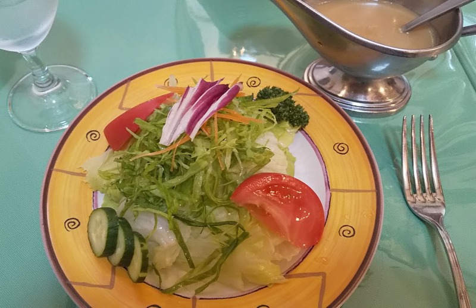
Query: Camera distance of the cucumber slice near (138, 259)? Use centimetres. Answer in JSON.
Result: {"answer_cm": 28.0}
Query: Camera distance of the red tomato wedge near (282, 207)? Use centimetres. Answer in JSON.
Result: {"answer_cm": 30.1}
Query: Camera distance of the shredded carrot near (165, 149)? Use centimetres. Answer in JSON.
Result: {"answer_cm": 31.9}
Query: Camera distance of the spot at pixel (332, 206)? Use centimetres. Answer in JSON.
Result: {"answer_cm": 31.5}
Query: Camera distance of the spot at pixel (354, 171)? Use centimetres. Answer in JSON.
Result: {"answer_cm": 32.7}
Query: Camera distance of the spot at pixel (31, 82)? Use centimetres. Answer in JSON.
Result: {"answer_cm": 42.0}
